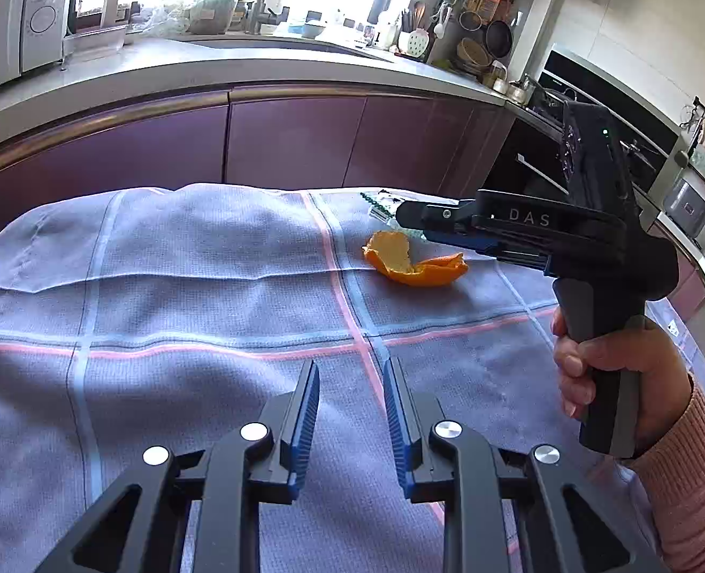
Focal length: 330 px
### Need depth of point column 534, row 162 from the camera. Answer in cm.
131.3 cm or so.

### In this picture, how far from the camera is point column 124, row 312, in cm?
It's roughly 15.6 cm from the lens.

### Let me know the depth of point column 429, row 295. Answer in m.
Around 0.251 m.

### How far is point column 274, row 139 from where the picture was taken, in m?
About 0.550 m from the camera.

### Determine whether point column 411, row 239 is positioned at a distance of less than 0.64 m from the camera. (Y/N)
Y

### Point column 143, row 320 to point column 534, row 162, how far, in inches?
Straight line: 64.2 in.

